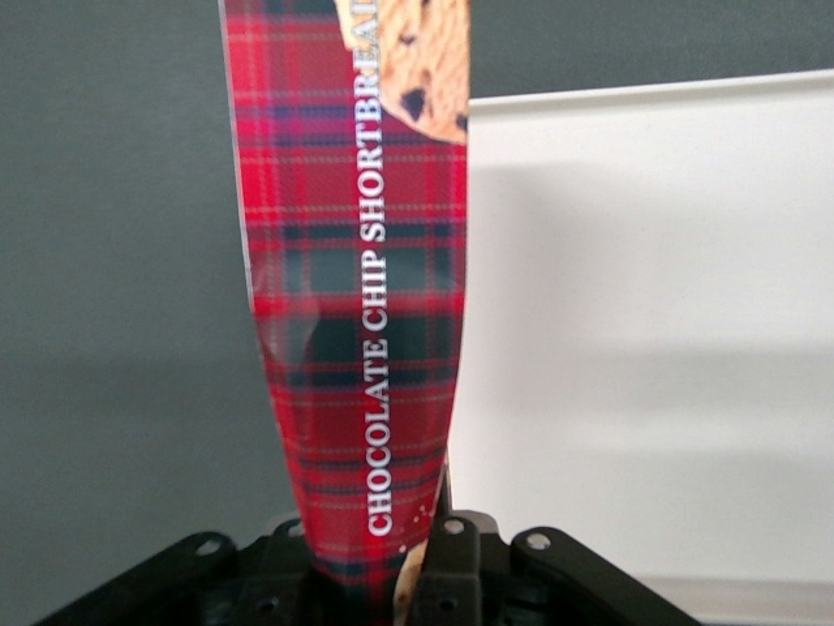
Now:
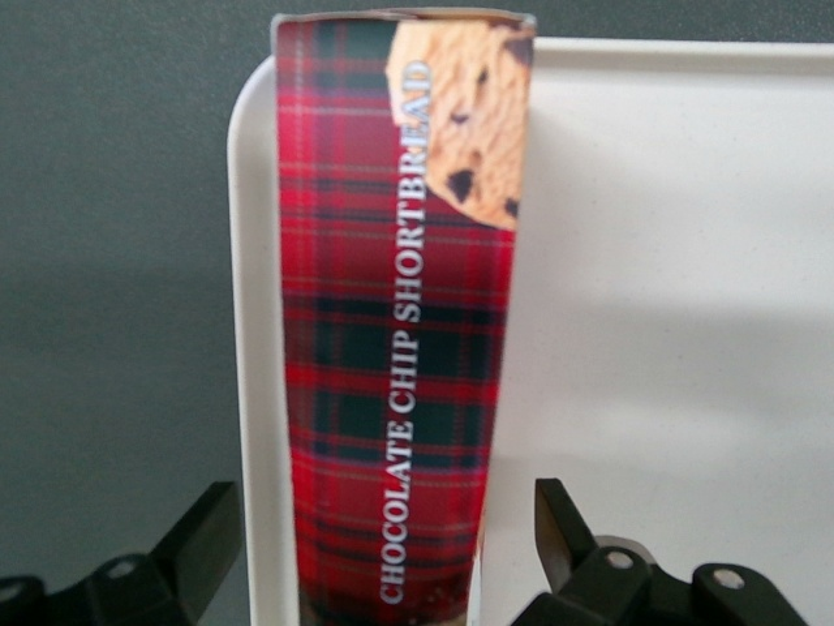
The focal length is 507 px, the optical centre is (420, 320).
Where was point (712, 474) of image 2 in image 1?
[606, 367]
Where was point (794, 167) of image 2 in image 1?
[620, 161]
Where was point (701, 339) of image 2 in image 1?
[583, 275]
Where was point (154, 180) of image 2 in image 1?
[226, 209]
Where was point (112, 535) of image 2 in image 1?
[203, 460]
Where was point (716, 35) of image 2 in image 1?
[560, 89]
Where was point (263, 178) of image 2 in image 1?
hidden
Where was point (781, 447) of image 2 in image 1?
[648, 344]
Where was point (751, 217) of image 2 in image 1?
[600, 194]
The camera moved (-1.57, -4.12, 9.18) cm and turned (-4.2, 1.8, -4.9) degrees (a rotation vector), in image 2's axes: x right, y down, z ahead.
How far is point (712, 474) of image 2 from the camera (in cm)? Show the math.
Same point in image 1: (606, 367)
Lens distortion: small
Corrected for the turn = (606, 367) rotated by (4.2, -1.8, 4.9) degrees = (584, 344)
Parallax in y = 344 - 474 = -130 px
Pixels from centre = 344 - 320 = 24 px
Depth = (focal length · move down - pixels from centre · move ahead) / parallax = (507 · (-4.12) - 24 · 9.18) / (-130) = (-2088.84 - 220.32) / (-130) = -2309.16 / (-130) = 17.8 cm
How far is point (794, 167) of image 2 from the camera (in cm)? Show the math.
Same point in image 1: (620, 161)
Lens distortion: small
Corrected for the turn = (620, 161) rotated by (4.2, -1.8, 4.9) degrees = (621, 139)
Parallax in x = 621 - 794 = -173 px
Pixels from centre = 621 - 420 = 201 px
Depth = (focal length · move right - pixels from centre · move ahead) / parallax = (507 · (-1.57) - 201 · 9.18) / (-173) = (-795.99 - 1845.18) / (-173) = -2641.17 / (-173) = 15.3 cm
